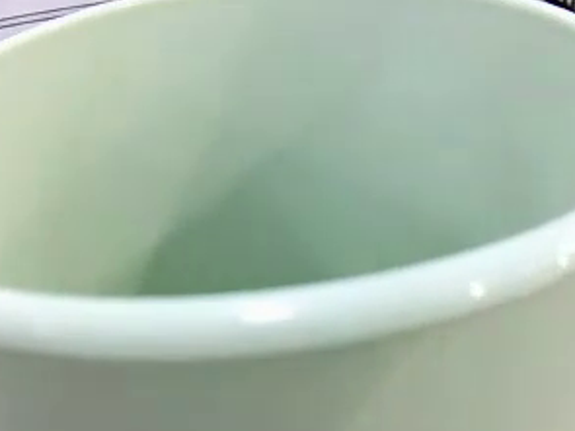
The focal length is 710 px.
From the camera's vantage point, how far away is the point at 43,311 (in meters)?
0.048

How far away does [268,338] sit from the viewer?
0.046m

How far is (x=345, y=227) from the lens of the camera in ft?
0.398

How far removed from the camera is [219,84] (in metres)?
0.115

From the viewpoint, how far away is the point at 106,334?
0.046 m

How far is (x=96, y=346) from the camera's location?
0.046 metres

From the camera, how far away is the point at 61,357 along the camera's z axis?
0.047 meters

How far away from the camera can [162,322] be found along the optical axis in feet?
0.152
